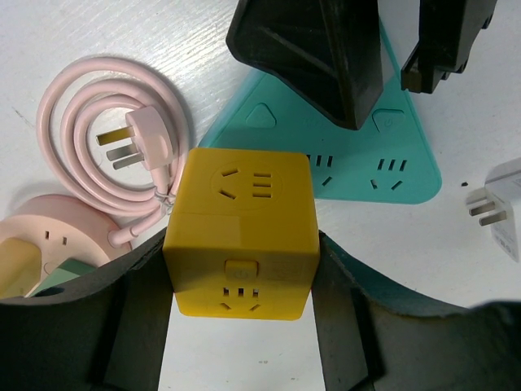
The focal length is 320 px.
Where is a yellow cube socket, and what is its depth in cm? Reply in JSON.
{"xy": [241, 246], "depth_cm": 11.6}
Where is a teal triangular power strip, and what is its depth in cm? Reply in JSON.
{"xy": [383, 162], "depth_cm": 17.9}
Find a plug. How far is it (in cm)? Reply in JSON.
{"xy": [501, 203], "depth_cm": 20.4}
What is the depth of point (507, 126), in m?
0.200
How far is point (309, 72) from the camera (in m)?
0.127
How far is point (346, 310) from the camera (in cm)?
8.4
